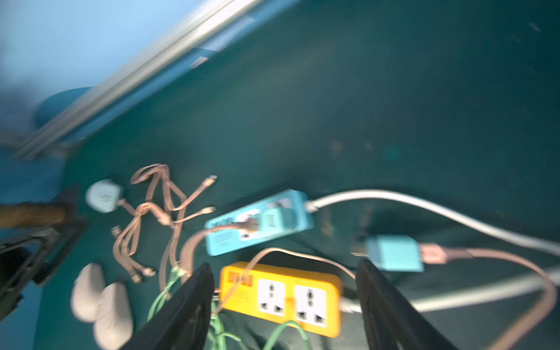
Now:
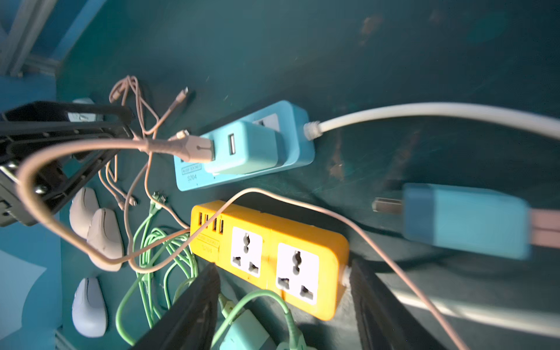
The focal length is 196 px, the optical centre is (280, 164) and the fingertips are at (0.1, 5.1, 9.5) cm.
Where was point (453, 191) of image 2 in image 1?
[388, 237]
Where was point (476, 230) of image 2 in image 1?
[401, 258]
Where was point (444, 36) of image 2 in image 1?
[373, 155]
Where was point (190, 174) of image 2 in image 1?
[223, 241]
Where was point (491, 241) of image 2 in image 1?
[407, 263]
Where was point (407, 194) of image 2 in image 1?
[368, 242]
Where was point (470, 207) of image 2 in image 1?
[396, 246]
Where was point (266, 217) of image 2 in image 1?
[283, 269]
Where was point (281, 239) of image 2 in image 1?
[297, 282]
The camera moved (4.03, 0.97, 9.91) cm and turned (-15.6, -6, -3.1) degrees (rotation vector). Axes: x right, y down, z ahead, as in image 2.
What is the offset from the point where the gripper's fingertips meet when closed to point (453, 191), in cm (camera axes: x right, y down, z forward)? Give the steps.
Match in image 1: (388, 237)
Lens distortion: small
Corrected for the turn = (388, 237) rotated by (15.6, 6, 3.1) degrees = (405, 189)
Disparity in x = 405 - 453 = -48 px
Pixels from centre = 405 - 280 = 125 px
Depth = (focal length * move right - pixels from centre * move ahead) / disparity = (196 * 4.03 - 125 * 9.91) / (-48) = (789.88 - 1238.75) / (-48) = -448.87 / (-48) = 9.4 cm
Right of the camera = (x - centre x) * depth / focal length = (453 - 280) * 9.4 / 196 = 8.3 cm
Down from the camera = (y - centre y) * depth / focal length = (191 - 164) * 9.4 / 196 = 1.3 cm
Offset = (right, down, depth) - fingertips = (8.3, 1.3, 9.4) - (0.1, 5.1, 9.5) = (8.2, -3.8, -0.1) cm
Between the fingers? no
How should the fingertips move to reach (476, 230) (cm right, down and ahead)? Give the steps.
Match in image 1: (401, 258)
Lens distortion: small
Corrected for the turn = (401, 258) rotated by (15.6, 6, 3.1) degrees = (414, 209)
Disparity in x = 414 - 476 = -62 px
Pixels from centre = 414 - 280 = 134 px
Depth = (focal length * move right - pixels from centre * move ahead) / disparity = (196 * 4.03 - 134 * 9.91) / (-62) = (789.88 - 1327.94) / (-62) = -538.06 / (-62) = 8.7 cm
Right of the camera = (x - centre x) * depth / focal length = (476 - 280) * 8.7 / 196 = 8.7 cm
Down from the camera = (y - centre y) * depth / focal length = (230 - 164) * 8.7 / 196 = 2.9 cm
Offset = (right, down, depth) - fingertips = (8.7, 2.9, 8.7) - (0.1, 5.1, 9.5) = (8.6, -2.2, -0.8) cm
Between the fingers? no
